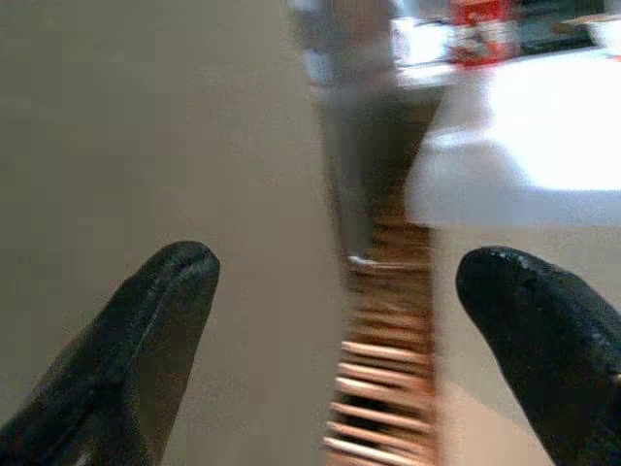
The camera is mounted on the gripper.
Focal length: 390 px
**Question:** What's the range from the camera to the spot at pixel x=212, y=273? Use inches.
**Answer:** Around 3.8 in

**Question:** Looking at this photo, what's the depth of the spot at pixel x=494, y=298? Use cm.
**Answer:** Around 8.7 cm

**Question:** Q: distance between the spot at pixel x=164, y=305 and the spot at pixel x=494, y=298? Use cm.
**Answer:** Around 6.9 cm

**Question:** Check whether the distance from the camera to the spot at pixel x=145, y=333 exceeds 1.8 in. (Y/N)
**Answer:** Y

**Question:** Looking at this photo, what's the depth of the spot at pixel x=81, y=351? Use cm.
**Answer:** Around 6.0 cm

